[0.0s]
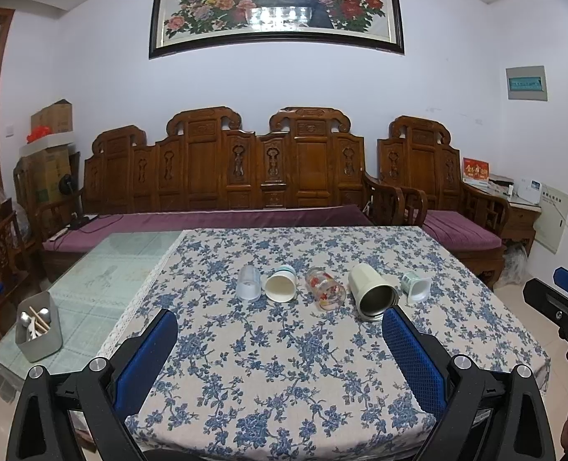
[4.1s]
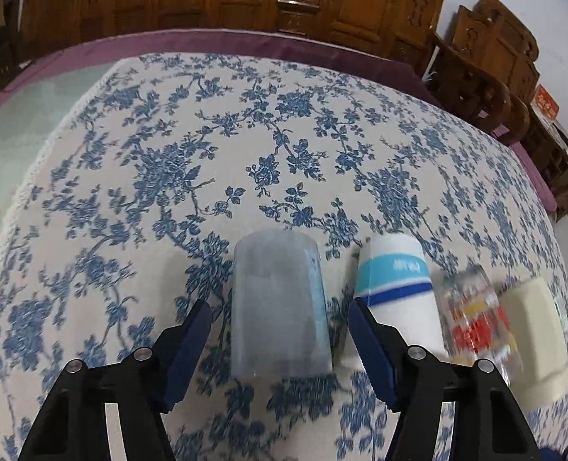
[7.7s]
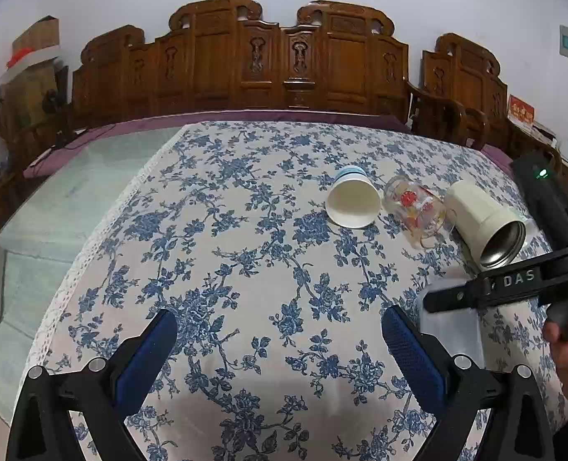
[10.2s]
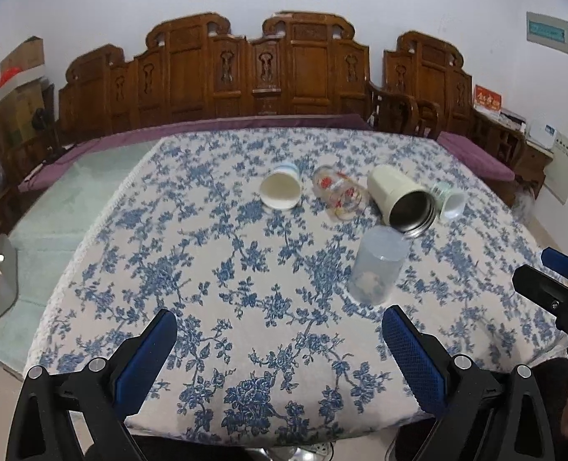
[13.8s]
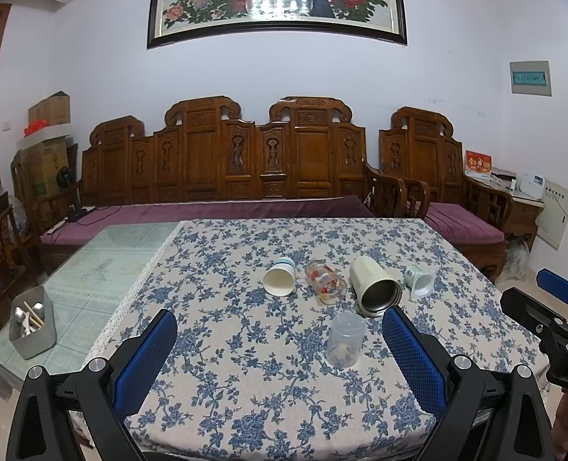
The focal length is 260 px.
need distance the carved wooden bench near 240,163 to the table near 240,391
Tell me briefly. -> Best guess: 1419 mm.
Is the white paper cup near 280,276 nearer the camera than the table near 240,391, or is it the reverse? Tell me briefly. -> Should be the table.
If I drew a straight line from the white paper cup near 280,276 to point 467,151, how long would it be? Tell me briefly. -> ~1863 mm
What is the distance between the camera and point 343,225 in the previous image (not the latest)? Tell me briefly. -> About 412 mm.
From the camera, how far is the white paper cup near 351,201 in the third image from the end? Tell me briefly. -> Roughly 317 mm.
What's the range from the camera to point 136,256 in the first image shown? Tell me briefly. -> About 779 mm.
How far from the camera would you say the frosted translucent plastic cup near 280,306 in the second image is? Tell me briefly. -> Maybe 123 mm.
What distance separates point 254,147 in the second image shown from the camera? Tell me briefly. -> Close to 251 mm.
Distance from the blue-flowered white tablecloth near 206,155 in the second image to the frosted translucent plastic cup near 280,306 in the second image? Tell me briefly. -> I'd say 174 mm.
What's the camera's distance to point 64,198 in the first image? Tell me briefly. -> Depth: 1322 mm.
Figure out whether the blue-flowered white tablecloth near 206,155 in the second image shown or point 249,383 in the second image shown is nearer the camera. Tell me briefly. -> Point 249,383 in the second image shown is in front.
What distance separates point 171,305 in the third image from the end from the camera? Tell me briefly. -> Estimated at 234 mm.
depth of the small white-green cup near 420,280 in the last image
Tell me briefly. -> Its depth is about 523 mm.
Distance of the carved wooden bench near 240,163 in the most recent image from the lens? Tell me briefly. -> 1564 mm or so.
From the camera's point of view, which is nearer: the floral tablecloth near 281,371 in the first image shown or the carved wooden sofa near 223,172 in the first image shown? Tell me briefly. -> The floral tablecloth is closest.
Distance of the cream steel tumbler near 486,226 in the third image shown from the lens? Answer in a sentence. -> The camera is 245 mm from the cream steel tumbler near 486,226 in the third image shown.
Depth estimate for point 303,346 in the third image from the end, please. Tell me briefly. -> Approximately 210 mm.
